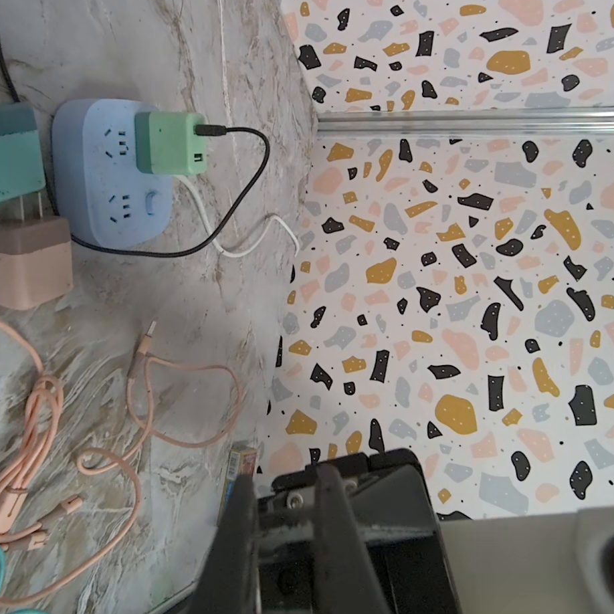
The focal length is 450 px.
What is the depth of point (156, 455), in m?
0.436
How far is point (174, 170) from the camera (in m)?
0.319
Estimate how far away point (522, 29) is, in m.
0.659
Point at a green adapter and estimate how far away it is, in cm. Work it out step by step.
Pixel: (170, 146)
Edges: (136, 143), (207, 143)
Span in pixels = 207 - 136 = 71 px
Physical span ≈ 5.1 cm
Distance from the camera = focal length * physical span / span in pixels = 450 * 5.1 / 71 = 32.3 cm
